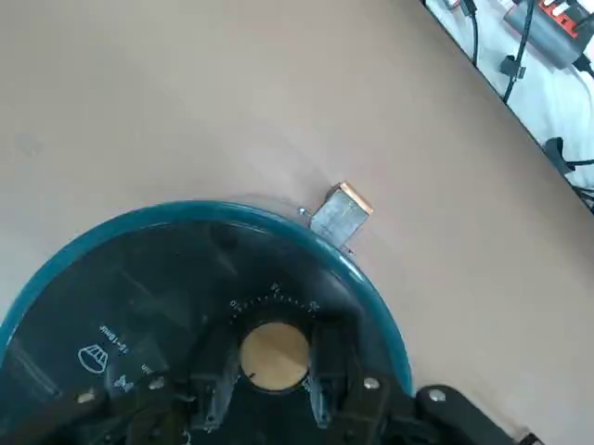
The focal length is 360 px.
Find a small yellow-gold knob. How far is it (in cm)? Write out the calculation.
Pixel: (274, 356)
Edges: (275, 322), (275, 391)
Size in the image = 391 - 322 = 69 px
True size ~ 3.1 cm
Distance from the camera = focal length * true size / size in the image = 360 * 3.1 / 69 = 16.2 cm
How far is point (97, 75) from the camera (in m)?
0.414
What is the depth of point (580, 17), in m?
0.403
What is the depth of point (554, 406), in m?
0.446
